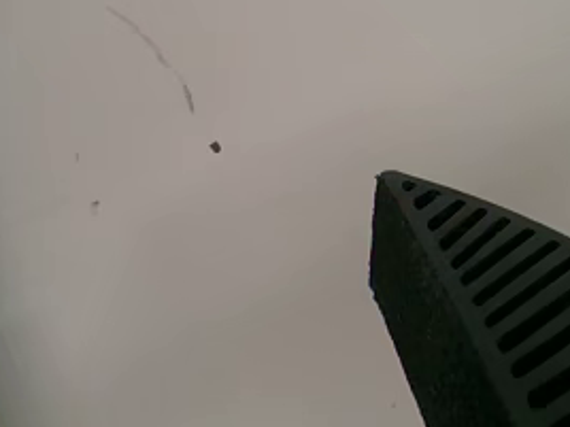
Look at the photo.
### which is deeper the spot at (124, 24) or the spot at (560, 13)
spot at (124, 24)

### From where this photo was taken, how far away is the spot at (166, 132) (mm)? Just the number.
368

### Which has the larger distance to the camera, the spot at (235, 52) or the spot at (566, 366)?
spot at (235, 52)

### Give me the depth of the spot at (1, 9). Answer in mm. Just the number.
455

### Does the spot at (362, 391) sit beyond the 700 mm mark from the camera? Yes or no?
No

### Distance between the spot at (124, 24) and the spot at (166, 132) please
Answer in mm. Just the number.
81

